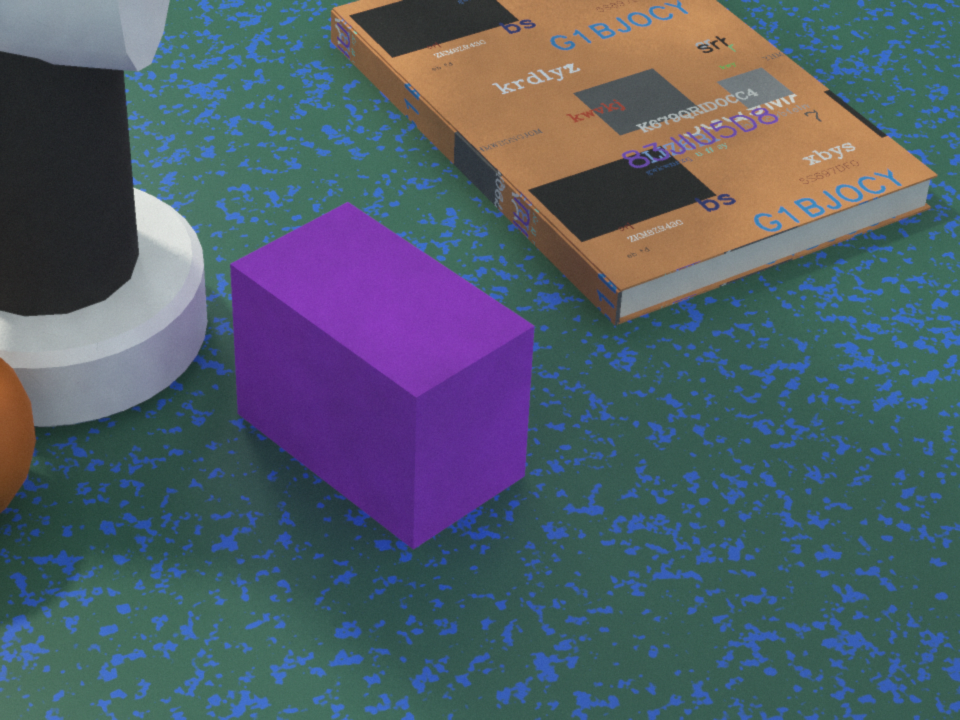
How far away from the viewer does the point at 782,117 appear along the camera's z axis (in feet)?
3.004

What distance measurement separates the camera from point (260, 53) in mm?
971

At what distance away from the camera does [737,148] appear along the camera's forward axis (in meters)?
0.897

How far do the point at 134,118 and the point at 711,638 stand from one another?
36.6 cm

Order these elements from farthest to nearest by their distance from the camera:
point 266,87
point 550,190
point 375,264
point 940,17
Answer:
point 940,17 > point 266,87 > point 550,190 > point 375,264

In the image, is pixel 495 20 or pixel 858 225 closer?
pixel 858 225

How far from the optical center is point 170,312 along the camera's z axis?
0.779 m

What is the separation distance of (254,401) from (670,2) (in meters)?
0.319

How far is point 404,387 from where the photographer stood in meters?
0.698

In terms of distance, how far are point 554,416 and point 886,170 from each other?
0.194m

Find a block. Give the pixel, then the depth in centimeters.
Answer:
(382, 371), 70.4 centimeters

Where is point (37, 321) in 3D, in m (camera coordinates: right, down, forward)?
(-0.156, -0.014, 0.770)

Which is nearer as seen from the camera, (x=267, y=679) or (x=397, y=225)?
(x=267, y=679)

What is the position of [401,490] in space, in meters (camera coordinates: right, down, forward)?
(-0.026, 0.043, 0.727)

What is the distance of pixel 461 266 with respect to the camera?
2.817 feet

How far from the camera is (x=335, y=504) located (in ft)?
2.476

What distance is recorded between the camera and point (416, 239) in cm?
87.1

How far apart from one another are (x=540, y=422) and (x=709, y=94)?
206 millimetres
